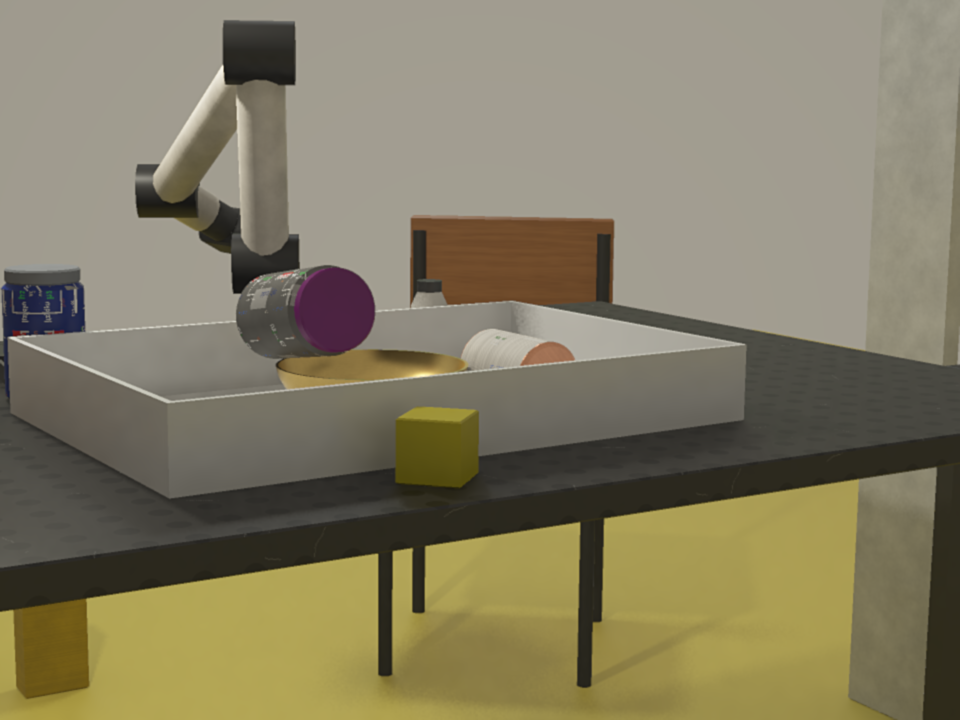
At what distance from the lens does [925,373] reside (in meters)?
1.817

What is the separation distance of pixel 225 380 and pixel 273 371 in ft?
0.185

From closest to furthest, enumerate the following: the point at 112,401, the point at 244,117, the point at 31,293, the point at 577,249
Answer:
the point at 112,401, the point at 31,293, the point at 244,117, the point at 577,249

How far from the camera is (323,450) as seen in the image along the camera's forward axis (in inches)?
50.10

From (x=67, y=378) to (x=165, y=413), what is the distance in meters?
0.224

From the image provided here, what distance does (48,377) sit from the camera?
1424 millimetres

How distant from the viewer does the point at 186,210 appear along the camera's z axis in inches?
83.68

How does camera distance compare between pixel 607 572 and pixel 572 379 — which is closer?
pixel 572 379

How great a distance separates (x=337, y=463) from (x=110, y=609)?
2214mm

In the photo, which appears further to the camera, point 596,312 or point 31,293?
point 596,312

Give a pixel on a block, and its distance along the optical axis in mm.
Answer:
(437, 447), 1241 mm

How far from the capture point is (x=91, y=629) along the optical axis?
126.48 inches

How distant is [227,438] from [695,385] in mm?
486

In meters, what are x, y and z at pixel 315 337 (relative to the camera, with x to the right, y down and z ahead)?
(-0.151, -0.021, 1.427)

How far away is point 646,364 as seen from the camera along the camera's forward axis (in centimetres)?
145.2

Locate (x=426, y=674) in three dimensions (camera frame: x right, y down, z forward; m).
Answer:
(-0.102, 0.601, 2.976)

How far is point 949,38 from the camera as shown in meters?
2.552

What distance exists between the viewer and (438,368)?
62.44 inches
